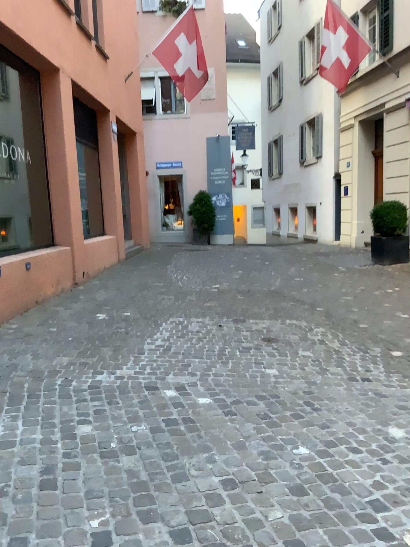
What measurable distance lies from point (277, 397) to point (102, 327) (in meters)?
2.21

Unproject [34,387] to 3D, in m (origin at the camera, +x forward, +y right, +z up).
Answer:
(3.14, -1.17, -0.82)

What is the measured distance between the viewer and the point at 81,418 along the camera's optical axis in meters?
2.70

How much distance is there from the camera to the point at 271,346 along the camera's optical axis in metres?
4.35

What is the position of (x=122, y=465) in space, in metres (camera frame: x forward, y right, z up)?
(2.24, -0.41, -0.98)

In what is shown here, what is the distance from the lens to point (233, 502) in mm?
2014

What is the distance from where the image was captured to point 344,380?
3.58m

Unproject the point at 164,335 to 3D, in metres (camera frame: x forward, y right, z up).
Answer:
(4.54, -0.40, -0.68)

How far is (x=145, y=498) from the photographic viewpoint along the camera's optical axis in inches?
79.1

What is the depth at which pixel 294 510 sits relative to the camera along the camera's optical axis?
1.99 m

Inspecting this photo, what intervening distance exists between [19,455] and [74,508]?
0.53 meters

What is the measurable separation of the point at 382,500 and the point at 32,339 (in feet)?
10.6

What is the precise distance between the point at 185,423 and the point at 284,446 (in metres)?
0.60

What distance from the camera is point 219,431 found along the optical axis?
2660 millimetres

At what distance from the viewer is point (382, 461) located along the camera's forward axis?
2422 millimetres

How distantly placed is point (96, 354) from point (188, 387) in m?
0.99

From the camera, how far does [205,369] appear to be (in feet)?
12.1
